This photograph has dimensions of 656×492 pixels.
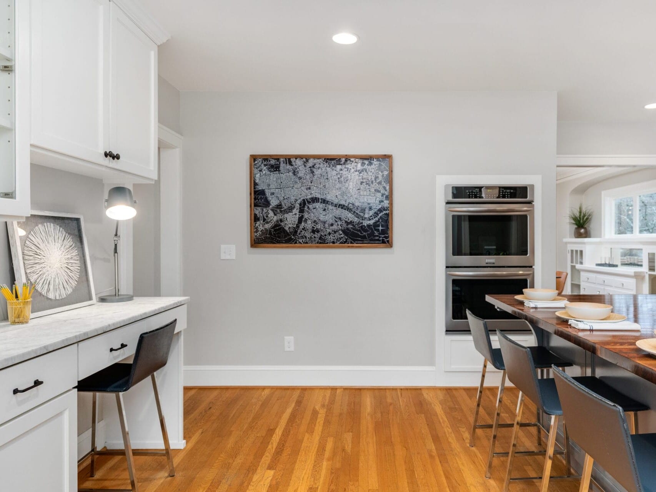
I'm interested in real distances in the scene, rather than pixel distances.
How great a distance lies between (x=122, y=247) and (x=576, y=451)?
2.89 metres

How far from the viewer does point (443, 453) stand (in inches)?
99.0

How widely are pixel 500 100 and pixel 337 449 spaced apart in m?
3.01

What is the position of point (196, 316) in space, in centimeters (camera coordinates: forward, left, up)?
(373, 112, -60)

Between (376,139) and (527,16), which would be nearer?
(527,16)

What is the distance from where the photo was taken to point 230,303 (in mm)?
3713

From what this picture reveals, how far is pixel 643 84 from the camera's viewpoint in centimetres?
343

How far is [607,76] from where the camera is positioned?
128 inches

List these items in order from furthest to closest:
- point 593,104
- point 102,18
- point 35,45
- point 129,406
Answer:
point 593,104, point 129,406, point 102,18, point 35,45

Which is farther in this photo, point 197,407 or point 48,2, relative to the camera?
point 197,407

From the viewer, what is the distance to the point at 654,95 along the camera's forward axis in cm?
366

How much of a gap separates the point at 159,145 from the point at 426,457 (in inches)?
116

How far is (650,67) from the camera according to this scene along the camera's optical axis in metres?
3.11

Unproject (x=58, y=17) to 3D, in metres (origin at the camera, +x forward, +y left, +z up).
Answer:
(1.79, 1.10, 0.93)

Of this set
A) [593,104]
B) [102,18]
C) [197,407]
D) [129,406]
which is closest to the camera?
[102,18]

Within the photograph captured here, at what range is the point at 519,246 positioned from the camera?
3635 mm

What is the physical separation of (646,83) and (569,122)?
3.39 feet

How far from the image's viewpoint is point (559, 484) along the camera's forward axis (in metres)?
2.18

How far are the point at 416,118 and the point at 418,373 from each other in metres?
2.15

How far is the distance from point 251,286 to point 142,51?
194 cm

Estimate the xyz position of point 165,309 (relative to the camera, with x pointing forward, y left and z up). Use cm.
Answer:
(235, 87, -34)

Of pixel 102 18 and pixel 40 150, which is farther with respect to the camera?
pixel 102 18

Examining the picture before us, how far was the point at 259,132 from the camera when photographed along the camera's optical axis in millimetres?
3711
